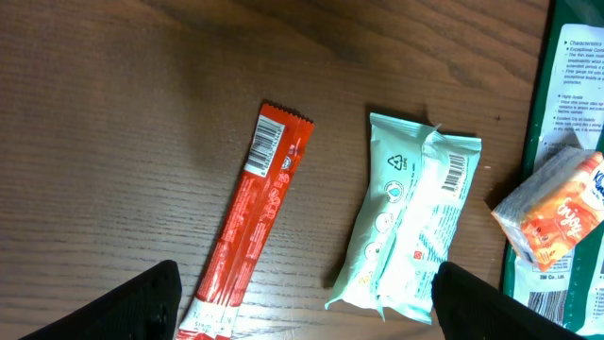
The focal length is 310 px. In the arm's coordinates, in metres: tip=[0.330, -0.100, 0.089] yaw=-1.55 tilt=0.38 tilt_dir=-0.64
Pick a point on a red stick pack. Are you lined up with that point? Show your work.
Red stick pack: pixel (281, 135)
Going straight down, the gripper lands at: (265, 202)
Gap right in the image ≈ 0.010 m
Gap up in the image ≈ 0.040 m
Image right, in the arm's axes = (cos(yaw), sin(yaw)) = (cos(-1.55), sin(-1.55)) = (0.021, -1.000)
Image up, in the arm's axes = (-sin(yaw), cos(yaw)) = (1.000, 0.021)
Move = gap right · image right + gap up · image up = 0.010 · (0.021, -1.000) + 0.040 · (1.000, 0.021) = (0.040, -0.009) m
Target = tip + move = (0.330, -0.100) + (0.040, -0.009) = (0.370, -0.109) m
Length of the move = √(0.040² + (-0.009)²) = 0.041 m
Lined up (within 0.02 m)? 0.041 ≥ 0.02, so no
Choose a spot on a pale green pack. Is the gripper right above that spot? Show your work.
Pale green pack: pixel (425, 161)
Going straight down, the gripper lands at: (265, 202)
Gap right in the image ≈ 0.093 m
Gap up in the image ≈ 0.026 m
Image right, in the arm's axes = (cos(yaw), sin(yaw)) = (cos(-1.55), sin(-1.55)) = (0.021, -1.000)
Image up, in the arm's axes = (-sin(yaw), cos(yaw)) = (1.000, 0.021)
Move = gap right · image right + gap up · image up = 0.093 · (0.021, -1.000) + 0.026 · (1.000, 0.021) = (0.028, -0.092) m
Target = tip + move = (0.330, -0.100) + (0.028, -0.092) = (0.358, -0.192) m
Length of the move = √(0.028² + (-0.092)²) = 0.096 m
Lined up (within 0.02 m)? 0.096 ≥ 0.02, so no
